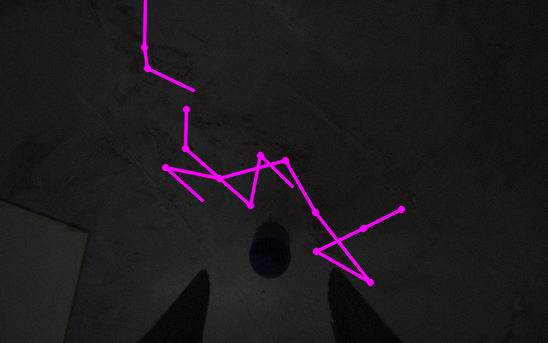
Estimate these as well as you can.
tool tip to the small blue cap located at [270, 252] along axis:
1.9 cm
